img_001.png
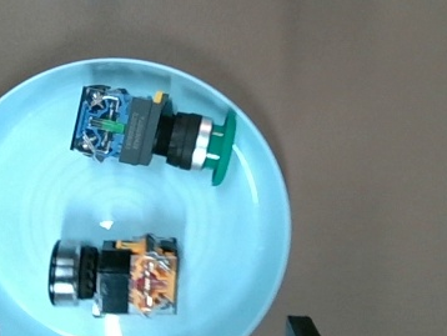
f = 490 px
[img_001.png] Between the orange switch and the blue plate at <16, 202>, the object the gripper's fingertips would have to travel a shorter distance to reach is the orange switch.
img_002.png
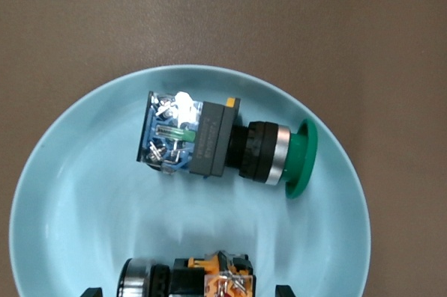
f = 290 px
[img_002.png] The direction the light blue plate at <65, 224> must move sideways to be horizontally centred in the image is right.
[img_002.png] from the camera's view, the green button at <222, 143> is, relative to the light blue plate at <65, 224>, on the right.
